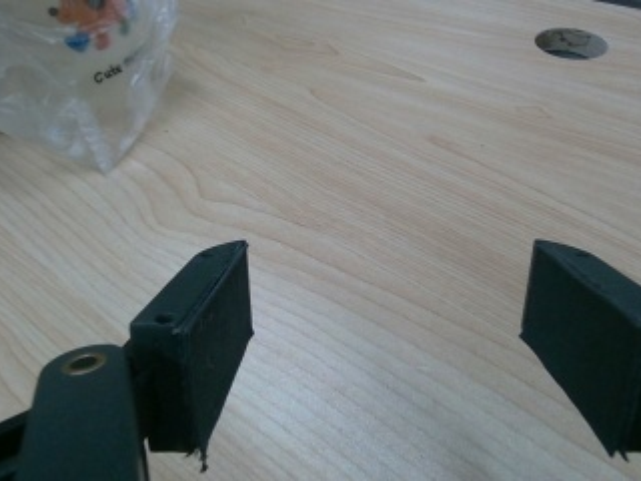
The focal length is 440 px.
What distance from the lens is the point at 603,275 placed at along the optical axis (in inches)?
3.08

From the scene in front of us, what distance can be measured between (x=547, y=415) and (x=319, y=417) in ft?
0.251

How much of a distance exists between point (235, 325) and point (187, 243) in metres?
0.127

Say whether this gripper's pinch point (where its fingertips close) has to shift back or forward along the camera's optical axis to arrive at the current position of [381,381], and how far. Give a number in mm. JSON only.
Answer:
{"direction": "forward", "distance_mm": 43}

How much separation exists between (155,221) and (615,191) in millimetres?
226

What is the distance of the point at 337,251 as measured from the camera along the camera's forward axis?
19.6 centimetres

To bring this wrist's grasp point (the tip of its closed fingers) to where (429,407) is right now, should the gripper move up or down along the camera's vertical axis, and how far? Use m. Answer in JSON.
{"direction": "down", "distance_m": 0.051}

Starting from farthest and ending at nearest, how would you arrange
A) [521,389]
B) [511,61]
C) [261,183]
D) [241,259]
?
1. [511,61]
2. [261,183]
3. [521,389]
4. [241,259]

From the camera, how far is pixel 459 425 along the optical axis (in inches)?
5.56

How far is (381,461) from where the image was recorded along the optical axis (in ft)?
0.450

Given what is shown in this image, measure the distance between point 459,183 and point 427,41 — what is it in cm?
15.7

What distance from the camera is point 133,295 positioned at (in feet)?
0.629

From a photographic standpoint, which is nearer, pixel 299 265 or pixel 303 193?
pixel 299 265

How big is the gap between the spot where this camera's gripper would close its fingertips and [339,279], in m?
0.075

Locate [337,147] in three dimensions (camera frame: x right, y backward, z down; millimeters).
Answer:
(10, -245, -52)

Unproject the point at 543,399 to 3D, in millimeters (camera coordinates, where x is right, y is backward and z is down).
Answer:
(76, -143, 54)

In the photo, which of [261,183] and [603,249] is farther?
[261,183]

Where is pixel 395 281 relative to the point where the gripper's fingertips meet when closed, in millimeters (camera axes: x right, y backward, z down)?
(15, -70, 11)

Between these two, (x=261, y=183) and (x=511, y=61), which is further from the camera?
(x=511, y=61)

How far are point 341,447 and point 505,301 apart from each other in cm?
8.4

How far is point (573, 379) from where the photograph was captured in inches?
3.18

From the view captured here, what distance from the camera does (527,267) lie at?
0.584 ft

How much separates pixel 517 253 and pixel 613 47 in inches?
8.44

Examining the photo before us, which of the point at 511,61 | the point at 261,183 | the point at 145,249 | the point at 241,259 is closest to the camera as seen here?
the point at 241,259

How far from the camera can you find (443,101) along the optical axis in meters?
0.265

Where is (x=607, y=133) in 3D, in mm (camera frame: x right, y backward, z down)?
(160, -230, -60)

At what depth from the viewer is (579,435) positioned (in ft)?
0.440
